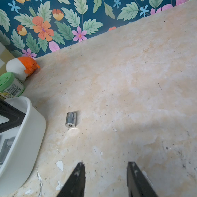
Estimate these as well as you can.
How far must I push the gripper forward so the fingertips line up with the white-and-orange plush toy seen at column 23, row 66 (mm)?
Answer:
321 mm
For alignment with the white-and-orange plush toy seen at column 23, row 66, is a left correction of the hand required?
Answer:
yes
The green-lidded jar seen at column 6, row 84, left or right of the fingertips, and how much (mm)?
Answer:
left by 275 mm
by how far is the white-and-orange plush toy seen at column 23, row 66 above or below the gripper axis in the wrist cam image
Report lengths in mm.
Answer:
up by 15 mm
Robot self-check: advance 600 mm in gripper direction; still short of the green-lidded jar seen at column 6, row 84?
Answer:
no
